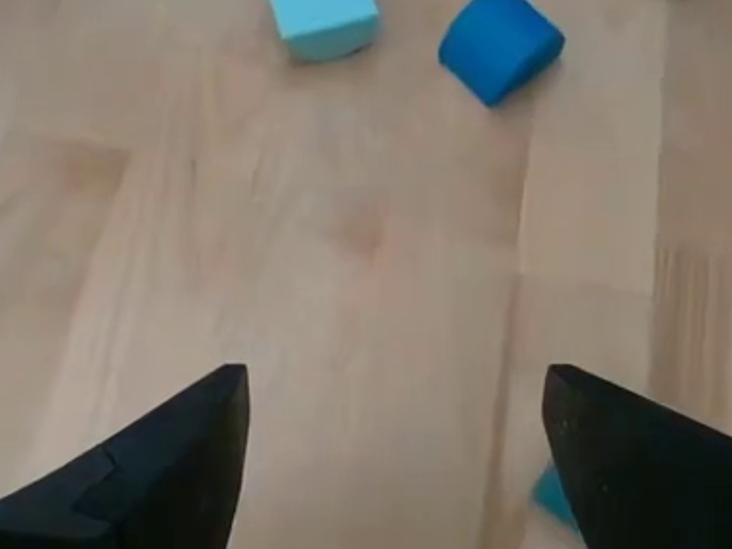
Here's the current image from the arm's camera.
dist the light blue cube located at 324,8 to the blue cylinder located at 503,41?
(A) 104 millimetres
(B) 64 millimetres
B
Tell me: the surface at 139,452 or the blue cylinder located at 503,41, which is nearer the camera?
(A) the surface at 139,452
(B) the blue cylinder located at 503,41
A
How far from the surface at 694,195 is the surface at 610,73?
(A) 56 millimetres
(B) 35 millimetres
A
